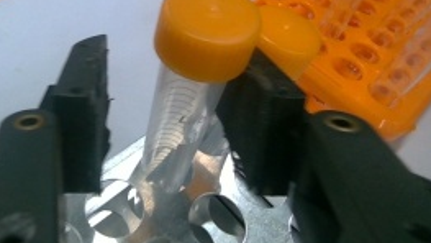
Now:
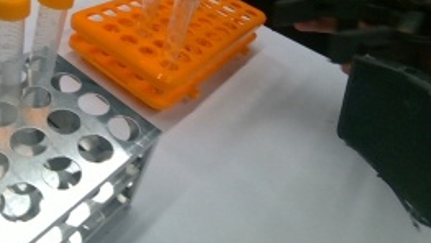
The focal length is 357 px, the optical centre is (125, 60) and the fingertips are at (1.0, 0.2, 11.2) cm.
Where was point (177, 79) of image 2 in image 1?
[403, 124]
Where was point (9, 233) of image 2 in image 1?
out of view
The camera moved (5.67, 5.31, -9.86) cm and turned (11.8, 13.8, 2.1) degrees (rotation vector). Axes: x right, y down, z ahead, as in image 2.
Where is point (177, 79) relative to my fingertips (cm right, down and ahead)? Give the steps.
Match in image 1: (403, 124)
Lens distortion: small
Corrected for the turn = (403, 124) rotated by (-11.8, -13.8, -2.1) degrees = (298, 181)
Disparity in x = 298 - 177 = 121 px
Pixels from centre = 298 - 125 = 173 px
Depth = (focal length * move right - pixels from centre * move ahead) / disparity = (357 * 5.67 - 173 * (-9.86)) / 121 = (2024.19 - (-1705.78)) / 121 = 3729.97 / 121 = 30.8 cm
Right of the camera = (x - centre x) * depth / focal length = (177 - 125) * 30.8 / 357 = 4.5 cm
Down from the camera = (y - centre y) * depth / focal length = (79 - 60) * 30.8 / 357 = 1.6 cm
Offset = (right, down, depth) - fingertips = (4.5, 1.6, 30.8) - (1.0, 0.2, 11.2) = (3.5, 1.4, 19.6) cm
Is that point where the fingertips would close? no
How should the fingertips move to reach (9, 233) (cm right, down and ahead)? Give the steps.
Match in image 1: out of view, so can't triangulate
Estimated depth ≈ 13.8 cm
Right of the camera = (x - centre x) * depth / focal length = (9 - 125) * 13.8 / 357 = -4.5 cm
Down from the camera = (y - centre y) * depth / focal length = (233 - 60) * 13.8 / 357 = 6.7 cm
Offset = (right, down, depth) - fingertips = (-4.5, 6.7, 13.8) - (1.0, 0.2, 11.2) = (-5.5, 6.5, 2.6) cm
Is that point where the fingertips would close? no
